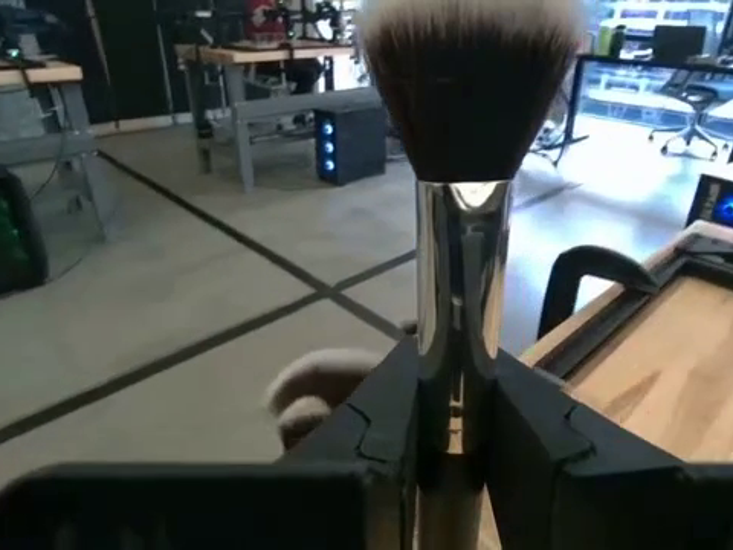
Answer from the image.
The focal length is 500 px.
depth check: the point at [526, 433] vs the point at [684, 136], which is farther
The point at [684, 136]
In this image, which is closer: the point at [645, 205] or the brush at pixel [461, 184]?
The brush at pixel [461, 184]
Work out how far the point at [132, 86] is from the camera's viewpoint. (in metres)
4.30 meters
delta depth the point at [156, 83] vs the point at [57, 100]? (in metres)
2.06 meters
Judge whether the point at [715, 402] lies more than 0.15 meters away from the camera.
Yep
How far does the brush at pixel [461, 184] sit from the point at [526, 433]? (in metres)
0.04 meters
